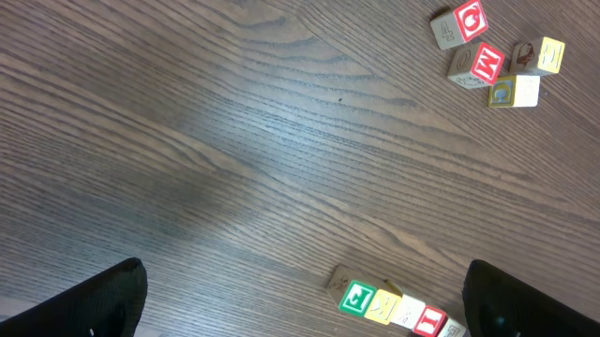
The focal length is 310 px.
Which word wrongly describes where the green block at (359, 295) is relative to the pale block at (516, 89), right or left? Right
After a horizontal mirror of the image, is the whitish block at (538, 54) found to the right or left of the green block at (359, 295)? Left
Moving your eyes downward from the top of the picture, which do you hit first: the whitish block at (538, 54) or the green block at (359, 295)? The whitish block
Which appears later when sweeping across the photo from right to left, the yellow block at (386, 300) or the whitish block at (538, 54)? The yellow block
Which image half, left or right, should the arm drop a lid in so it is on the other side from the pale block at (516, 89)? Left
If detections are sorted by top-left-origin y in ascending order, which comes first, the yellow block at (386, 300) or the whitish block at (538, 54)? The whitish block
